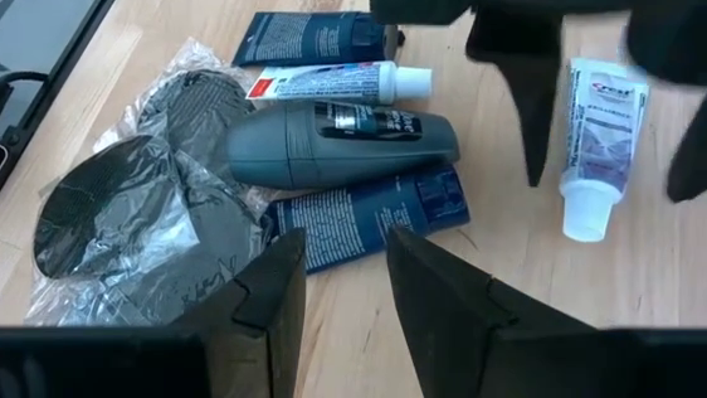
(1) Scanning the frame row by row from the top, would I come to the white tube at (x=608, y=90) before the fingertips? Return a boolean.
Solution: true
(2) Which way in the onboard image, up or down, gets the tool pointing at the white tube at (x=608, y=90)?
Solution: up
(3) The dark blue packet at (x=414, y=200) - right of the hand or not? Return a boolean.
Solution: true
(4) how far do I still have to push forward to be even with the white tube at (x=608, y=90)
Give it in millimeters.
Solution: 105
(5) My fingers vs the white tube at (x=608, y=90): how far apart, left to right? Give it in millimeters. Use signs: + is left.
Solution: -137
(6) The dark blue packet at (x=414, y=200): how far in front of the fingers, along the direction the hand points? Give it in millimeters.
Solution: 68
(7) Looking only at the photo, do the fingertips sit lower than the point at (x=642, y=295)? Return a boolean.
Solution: false
